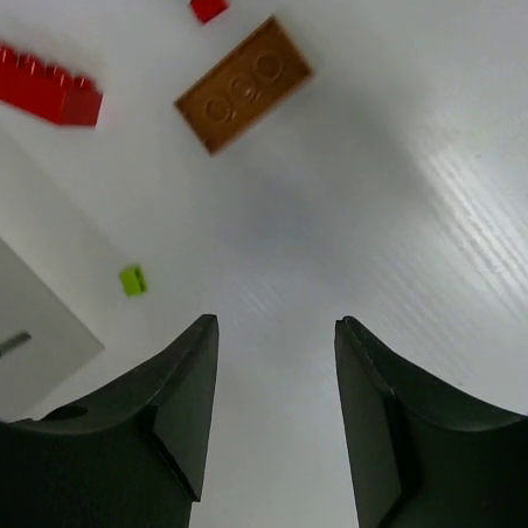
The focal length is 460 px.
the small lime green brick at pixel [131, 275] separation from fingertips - 14.0 centimetres.
